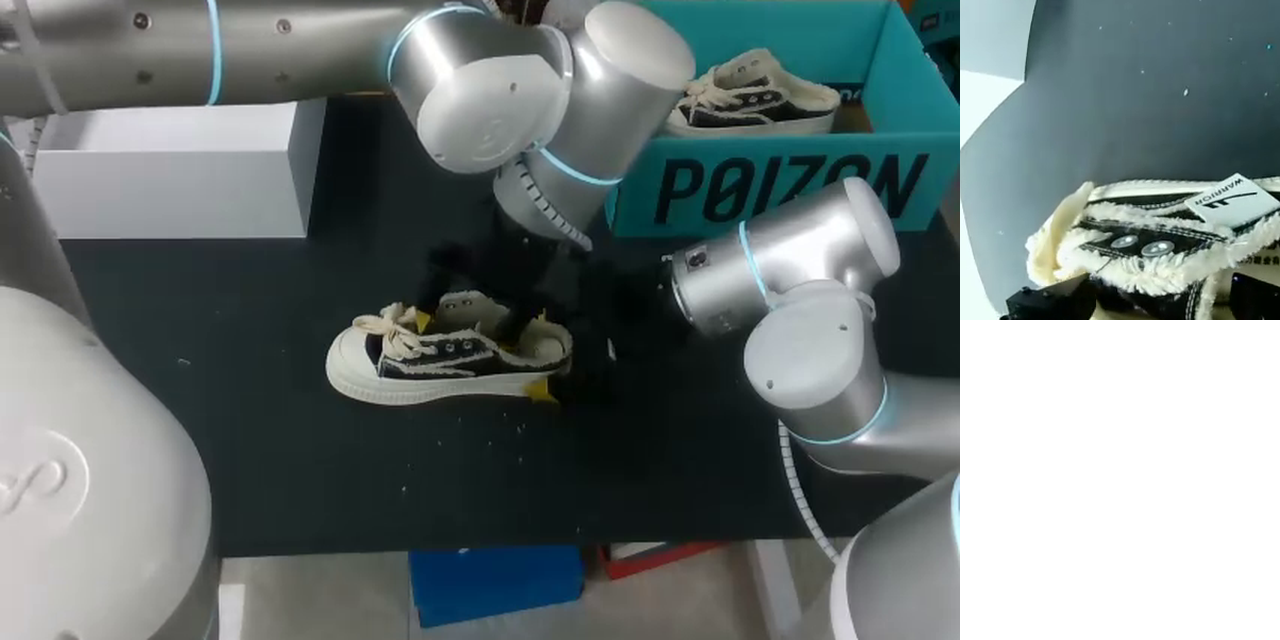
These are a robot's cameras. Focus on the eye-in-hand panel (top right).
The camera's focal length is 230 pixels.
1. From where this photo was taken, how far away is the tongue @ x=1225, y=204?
9.0 cm.
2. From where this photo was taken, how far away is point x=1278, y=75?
11.4 cm.
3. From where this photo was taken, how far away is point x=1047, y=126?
23.6 cm.
